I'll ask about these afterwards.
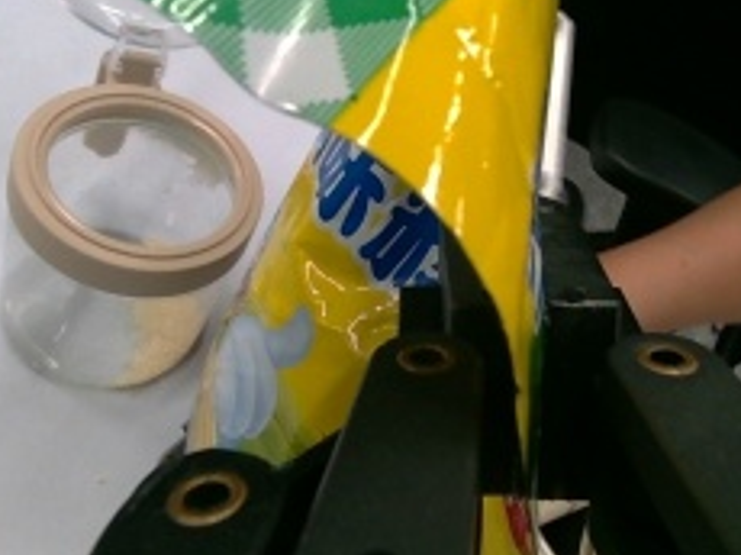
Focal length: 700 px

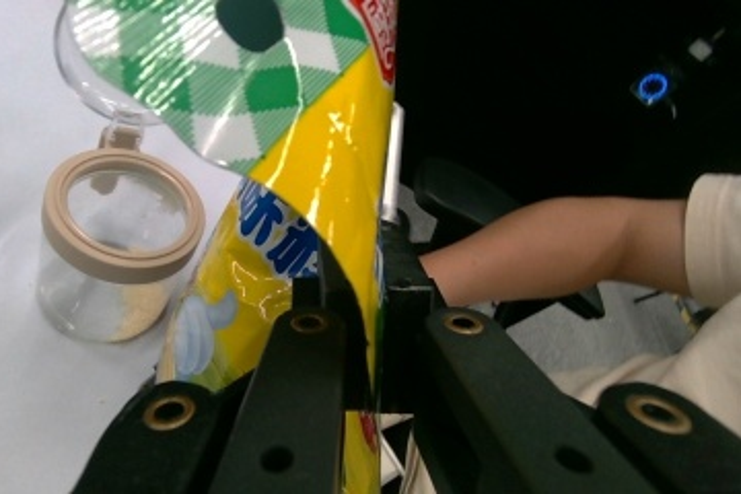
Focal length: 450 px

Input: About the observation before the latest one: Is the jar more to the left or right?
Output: Left.
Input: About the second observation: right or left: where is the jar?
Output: Left.
